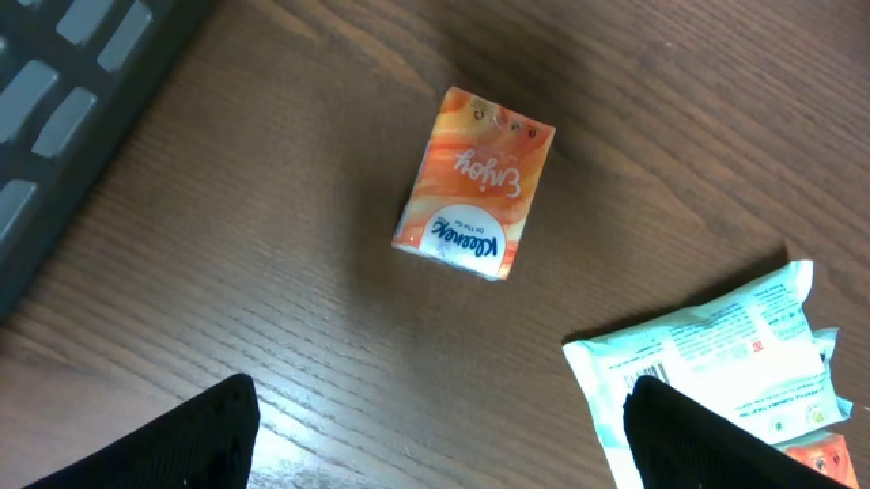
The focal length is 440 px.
the orange tissue pack seen at <466, 209> width estimate: 5.1 cm.
length (the orange tissue pack seen at <466, 209>): 7.4 cm.
the orange tissue pack seen at <466, 209> depth from viewpoint: 19.1 cm.
